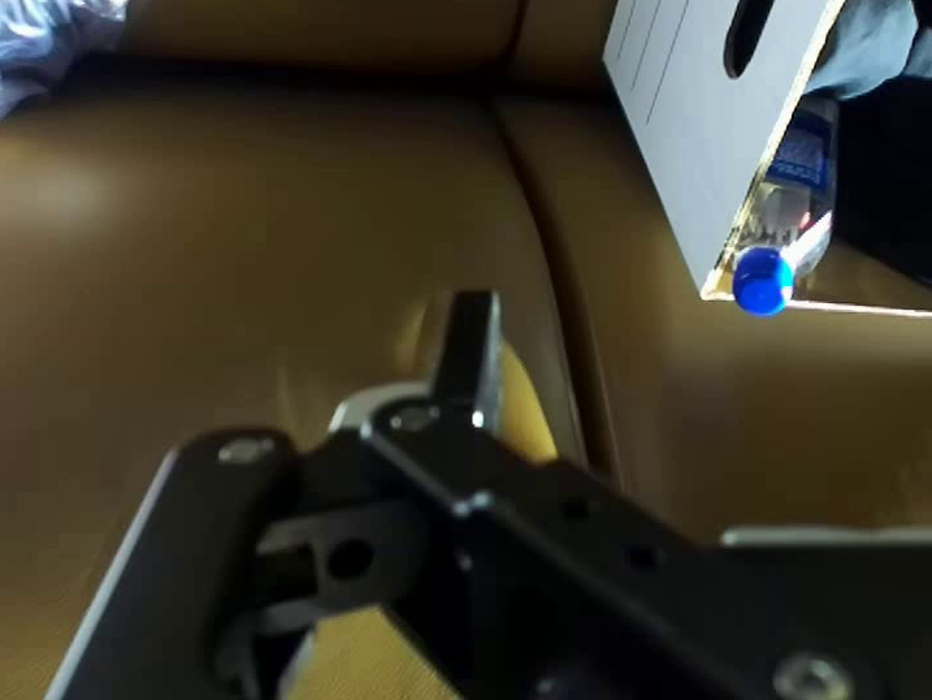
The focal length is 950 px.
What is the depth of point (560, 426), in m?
0.522
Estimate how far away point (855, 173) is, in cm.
61.2
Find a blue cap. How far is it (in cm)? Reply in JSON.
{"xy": [761, 268], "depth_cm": 55.8}
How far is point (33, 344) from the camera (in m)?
0.448
